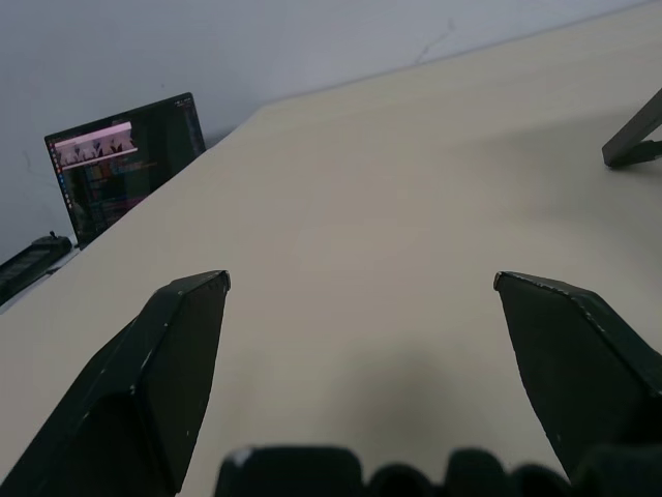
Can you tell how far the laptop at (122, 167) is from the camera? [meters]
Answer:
About 0.735 meters
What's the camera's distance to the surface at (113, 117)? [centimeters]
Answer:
About 71.1 centimeters
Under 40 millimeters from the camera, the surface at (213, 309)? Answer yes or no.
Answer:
No
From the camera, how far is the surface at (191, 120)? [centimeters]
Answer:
About 68.5 centimeters
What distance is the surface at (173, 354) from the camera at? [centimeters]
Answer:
About 6.8 centimeters
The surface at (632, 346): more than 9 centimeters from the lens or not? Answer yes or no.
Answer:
No
